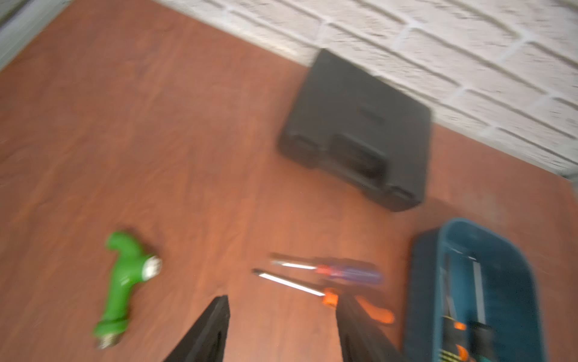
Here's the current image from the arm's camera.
Is the gripper more to the left than the screwdriver seen at 380,314 is?
[1] No [2] Yes
[2] Yes
With respect to the gripper, is the green plastic tap fitting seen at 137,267 located on the left or on the right?
[1] left [2] right
[1] left
Estimate the camera's range to the green plastic tap fitting.
[1] 22.3 cm [2] 79.4 cm [3] 11.8 cm [4] 42.1 cm
[1] 22.3 cm
